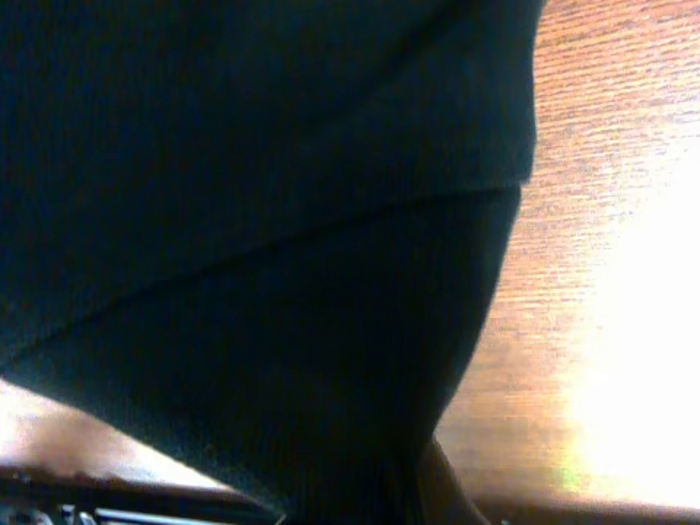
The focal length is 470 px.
> Estimate how far from the lens the point at (489, 474) is.
A) 14.1 centimetres
B) 86.5 centimetres
C) 25.8 centimetres
D) 47.2 centimetres
C)
> Which is the more faraway one, the point at (498, 492) or the point at (503, 126)?
A) the point at (503, 126)
B) the point at (498, 492)
B)
> Distance of the point at (371, 129) relative to the point at (498, 492)?
A) 11.9 centimetres
B) 21.1 centimetres
C) 37.3 centimetres
D) 6.7 centimetres
B)
> From the camera, how far is the point at (333, 107)?
A) 40.1 centimetres
B) 18.7 centimetres
B)
> Depth reading at the point at (375, 114)?
A) 28.6 centimetres
B) 7.7 centimetres
C) 18.5 centimetres
D) 11.9 centimetres
C)
> Length of the straight line joining the point at (333, 107) and the point at (503, 126)?
A) 3.6 centimetres
B) 6.7 centimetres
B)
> Please tell me the depth of the point at (652, 239) as seen from the camera.
A) 26.8 centimetres
B) 12.4 centimetres
C) 39.4 centimetres
D) 18.2 centimetres
D)
> Estimate the camera's range to the point at (371, 129).
A) 18.6 centimetres
B) 84.7 centimetres
C) 39.7 centimetres
A)
